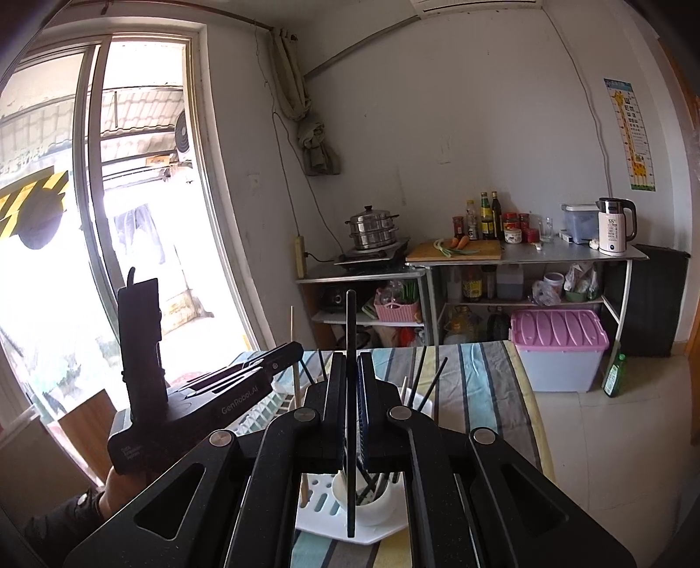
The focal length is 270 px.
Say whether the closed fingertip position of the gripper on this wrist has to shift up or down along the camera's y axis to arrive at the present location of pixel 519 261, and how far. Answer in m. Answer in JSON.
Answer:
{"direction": "up", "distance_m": 0.170}

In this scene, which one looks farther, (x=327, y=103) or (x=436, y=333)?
(x=327, y=103)

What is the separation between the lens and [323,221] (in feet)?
5.629

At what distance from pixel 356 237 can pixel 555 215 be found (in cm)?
115.4

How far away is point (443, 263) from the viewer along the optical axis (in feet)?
3.605

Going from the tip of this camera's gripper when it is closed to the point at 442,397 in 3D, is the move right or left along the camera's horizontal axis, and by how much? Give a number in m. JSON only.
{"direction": "right", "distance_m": 0.167}

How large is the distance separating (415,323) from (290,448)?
128.9 centimetres

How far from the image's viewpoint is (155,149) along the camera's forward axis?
6.898ft

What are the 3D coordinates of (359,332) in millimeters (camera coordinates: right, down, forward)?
(74, 247, 1679)

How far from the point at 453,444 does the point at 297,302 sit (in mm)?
1510

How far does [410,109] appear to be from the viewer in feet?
4.248

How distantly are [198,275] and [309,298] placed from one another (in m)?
2.065

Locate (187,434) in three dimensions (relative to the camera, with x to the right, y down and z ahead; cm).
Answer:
(-8.6, 7.6, 11.1)

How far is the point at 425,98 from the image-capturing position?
4.033 ft

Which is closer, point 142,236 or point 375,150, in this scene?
point 375,150

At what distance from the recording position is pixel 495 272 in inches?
51.71

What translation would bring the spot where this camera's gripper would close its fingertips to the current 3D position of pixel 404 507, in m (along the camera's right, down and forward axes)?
(0.067, 0.223, 0.116)

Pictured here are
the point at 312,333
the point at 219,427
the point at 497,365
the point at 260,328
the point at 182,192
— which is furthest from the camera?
the point at 182,192

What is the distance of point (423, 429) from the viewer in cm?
6.9

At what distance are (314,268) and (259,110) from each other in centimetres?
102.2

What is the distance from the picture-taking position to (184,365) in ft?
7.268

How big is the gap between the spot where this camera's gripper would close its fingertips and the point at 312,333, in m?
1.548

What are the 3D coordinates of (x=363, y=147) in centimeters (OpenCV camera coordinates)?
(9.9, -91.8, 151.8)

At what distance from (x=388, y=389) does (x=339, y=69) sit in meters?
1.979

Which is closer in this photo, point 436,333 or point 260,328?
point 436,333

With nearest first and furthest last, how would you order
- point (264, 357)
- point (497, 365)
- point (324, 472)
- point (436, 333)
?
point (324, 472) → point (264, 357) → point (497, 365) → point (436, 333)

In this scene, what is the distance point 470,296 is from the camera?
1.414m
